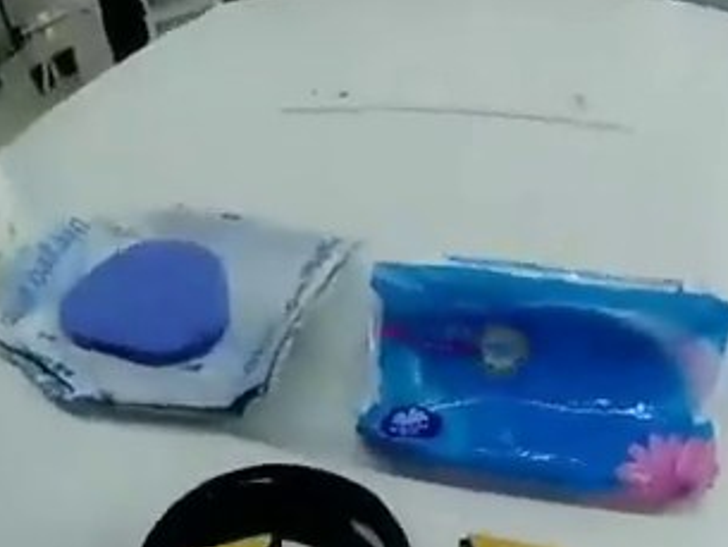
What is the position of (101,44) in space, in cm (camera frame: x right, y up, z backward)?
(-224.8, 205.1, -363.9)

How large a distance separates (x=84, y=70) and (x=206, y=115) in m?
4.59

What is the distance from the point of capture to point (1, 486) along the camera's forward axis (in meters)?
0.18

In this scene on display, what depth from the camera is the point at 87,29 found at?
3677mm

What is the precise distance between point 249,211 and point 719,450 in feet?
0.90

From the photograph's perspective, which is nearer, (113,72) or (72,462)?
(72,462)

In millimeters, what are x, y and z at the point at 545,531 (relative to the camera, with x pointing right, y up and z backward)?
(59, -82, -140)

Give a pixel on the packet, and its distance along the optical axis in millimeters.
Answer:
[168, 309], 226 millimeters

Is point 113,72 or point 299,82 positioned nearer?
point 299,82

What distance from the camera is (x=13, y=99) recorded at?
13.103ft

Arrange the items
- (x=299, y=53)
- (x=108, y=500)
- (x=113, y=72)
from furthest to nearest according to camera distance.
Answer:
(x=113, y=72) > (x=299, y=53) > (x=108, y=500)

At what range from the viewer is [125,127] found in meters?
0.47

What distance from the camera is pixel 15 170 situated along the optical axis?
0.48 metres

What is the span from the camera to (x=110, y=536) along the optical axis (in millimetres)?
157

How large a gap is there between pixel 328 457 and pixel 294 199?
17.3 cm

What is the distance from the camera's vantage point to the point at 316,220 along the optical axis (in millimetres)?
282

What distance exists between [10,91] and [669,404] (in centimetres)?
589.4

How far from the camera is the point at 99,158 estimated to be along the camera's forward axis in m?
0.43
